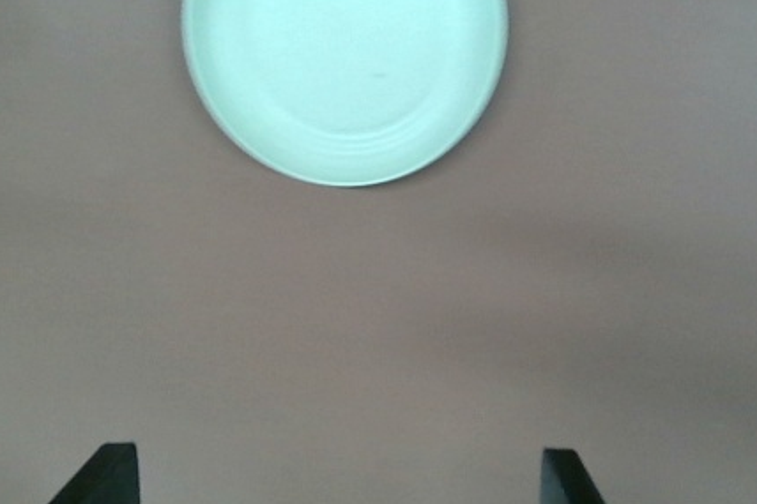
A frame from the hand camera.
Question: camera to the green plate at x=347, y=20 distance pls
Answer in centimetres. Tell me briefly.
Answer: Approximately 50.3 cm.

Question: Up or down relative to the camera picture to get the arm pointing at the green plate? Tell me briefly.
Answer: Direction: up.

